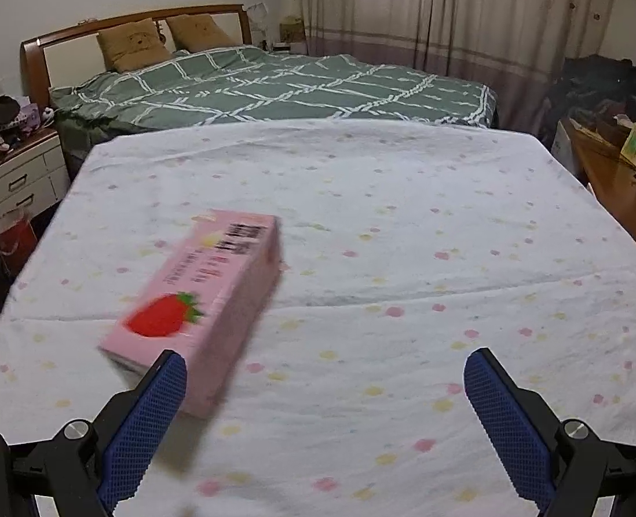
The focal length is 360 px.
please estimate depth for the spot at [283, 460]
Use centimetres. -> 13.9 centimetres
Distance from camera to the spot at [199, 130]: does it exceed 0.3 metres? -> yes
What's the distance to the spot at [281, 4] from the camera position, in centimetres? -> 288.6 centimetres
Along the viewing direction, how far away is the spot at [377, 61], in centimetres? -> 281.7 centimetres
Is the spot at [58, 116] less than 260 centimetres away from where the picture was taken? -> yes
